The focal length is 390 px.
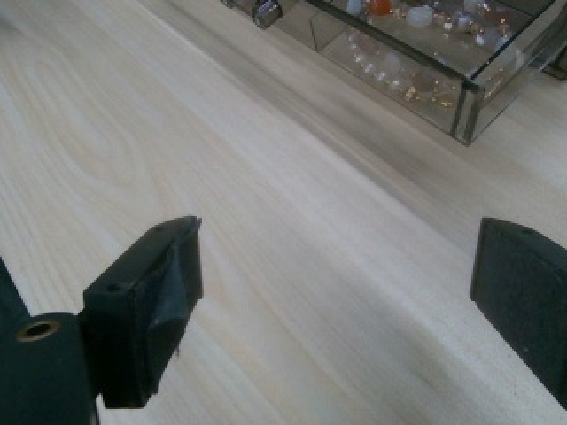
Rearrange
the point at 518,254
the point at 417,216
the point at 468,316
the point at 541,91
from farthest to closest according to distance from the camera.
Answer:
1. the point at 541,91
2. the point at 417,216
3. the point at 468,316
4. the point at 518,254

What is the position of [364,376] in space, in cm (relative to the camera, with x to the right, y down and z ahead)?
(2.8, 5.6, 12.9)

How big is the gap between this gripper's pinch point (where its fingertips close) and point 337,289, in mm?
40

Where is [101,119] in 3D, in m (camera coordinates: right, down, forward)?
(-0.097, -0.050, 0.209)

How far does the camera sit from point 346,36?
148 millimetres

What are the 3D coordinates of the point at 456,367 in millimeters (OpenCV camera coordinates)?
(58, 52, 126)

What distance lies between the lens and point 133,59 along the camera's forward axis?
230 millimetres

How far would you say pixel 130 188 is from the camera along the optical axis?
0.601ft

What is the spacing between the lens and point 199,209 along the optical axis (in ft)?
0.562

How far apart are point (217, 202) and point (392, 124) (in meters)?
0.089

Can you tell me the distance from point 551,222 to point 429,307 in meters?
0.060

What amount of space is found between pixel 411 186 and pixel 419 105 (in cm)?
3.6

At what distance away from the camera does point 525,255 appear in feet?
0.254

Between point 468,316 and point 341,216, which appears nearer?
point 468,316

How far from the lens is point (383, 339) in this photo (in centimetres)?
13.4

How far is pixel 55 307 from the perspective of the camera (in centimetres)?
15.9

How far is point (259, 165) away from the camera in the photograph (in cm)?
17.8

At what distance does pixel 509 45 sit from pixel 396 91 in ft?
0.130

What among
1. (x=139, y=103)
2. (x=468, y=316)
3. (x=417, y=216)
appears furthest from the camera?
(x=139, y=103)

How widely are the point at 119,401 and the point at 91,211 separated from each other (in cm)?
13.0

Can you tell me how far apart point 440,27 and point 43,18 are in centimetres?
25.8

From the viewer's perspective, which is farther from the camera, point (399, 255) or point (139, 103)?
point (139, 103)

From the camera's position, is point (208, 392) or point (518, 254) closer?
point (518, 254)

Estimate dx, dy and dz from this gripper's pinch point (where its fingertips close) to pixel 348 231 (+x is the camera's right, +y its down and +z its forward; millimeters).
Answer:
(13, -1, 44)

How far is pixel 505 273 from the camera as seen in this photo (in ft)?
0.276

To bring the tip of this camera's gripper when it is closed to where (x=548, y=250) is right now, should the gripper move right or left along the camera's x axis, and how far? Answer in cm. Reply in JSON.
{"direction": "right", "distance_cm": 4.0}

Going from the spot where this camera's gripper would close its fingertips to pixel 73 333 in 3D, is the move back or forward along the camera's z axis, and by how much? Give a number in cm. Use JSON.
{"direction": "back", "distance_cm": 4.9}
